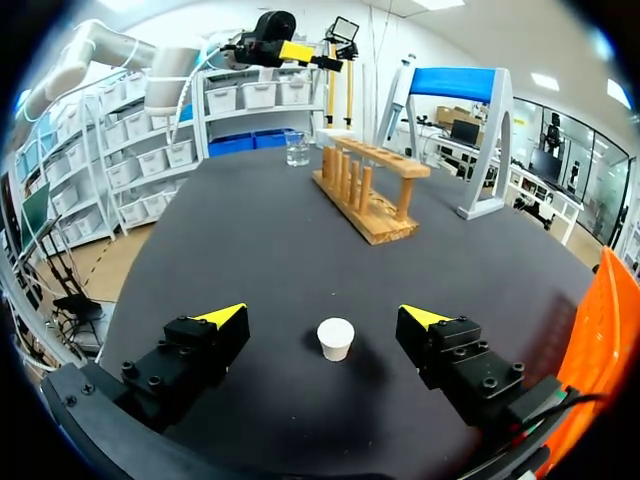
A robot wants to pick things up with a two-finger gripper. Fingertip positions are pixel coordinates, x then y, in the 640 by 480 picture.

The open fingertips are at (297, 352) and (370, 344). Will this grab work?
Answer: Yes

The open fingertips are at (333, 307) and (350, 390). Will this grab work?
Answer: Yes

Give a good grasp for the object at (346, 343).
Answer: [[301, 343], [366, 347]]

